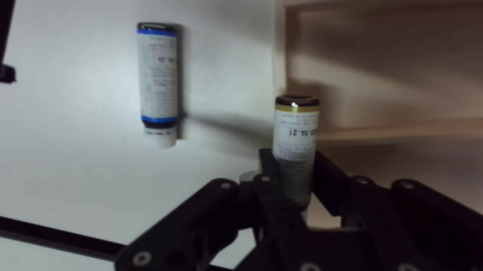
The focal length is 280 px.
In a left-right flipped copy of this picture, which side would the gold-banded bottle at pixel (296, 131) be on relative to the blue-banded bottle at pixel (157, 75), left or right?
left
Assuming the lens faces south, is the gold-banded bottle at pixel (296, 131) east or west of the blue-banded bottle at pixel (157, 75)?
west
